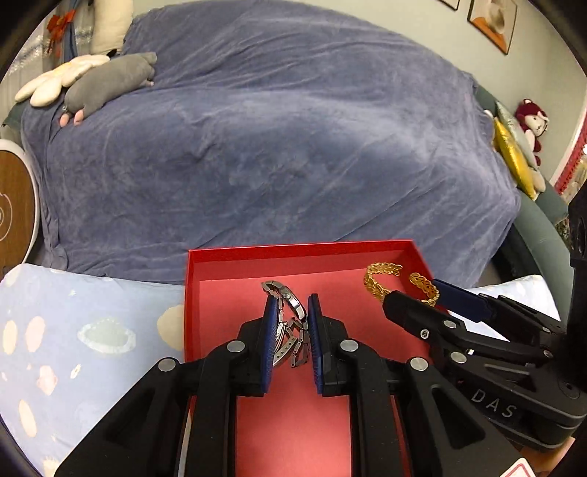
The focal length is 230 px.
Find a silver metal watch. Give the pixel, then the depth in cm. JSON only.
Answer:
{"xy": [290, 323], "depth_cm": 12.2}

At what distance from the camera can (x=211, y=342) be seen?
177 millimetres

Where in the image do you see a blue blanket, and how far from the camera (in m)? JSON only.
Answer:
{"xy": [274, 128], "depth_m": 0.519}

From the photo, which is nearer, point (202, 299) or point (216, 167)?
point (202, 299)

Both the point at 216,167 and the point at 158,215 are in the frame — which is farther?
the point at 158,215

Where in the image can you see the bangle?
(381, 279)

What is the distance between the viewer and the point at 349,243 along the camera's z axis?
0.22 m

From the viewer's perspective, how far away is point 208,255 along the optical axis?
0.619ft

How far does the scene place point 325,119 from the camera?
0.56m

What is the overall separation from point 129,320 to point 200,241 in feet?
1.77

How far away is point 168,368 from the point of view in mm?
62

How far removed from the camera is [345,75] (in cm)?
71.0

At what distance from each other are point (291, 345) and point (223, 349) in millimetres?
51

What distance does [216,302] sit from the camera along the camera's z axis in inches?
8.00

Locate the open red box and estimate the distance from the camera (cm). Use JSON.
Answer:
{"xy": [293, 253], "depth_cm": 21.2}

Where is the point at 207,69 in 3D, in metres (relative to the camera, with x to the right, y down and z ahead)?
(-0.356, -0.716, 0.663)

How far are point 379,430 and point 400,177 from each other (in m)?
0.68

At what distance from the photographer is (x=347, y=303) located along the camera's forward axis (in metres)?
0.23

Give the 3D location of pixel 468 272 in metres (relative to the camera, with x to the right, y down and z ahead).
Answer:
(0.763, 0.116, 0.780)

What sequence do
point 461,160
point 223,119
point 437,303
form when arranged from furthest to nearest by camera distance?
point 461,160 → point 223,119 → point 437,303

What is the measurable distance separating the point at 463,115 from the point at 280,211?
113.5 centimetres

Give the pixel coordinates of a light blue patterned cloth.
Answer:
(73, 330)
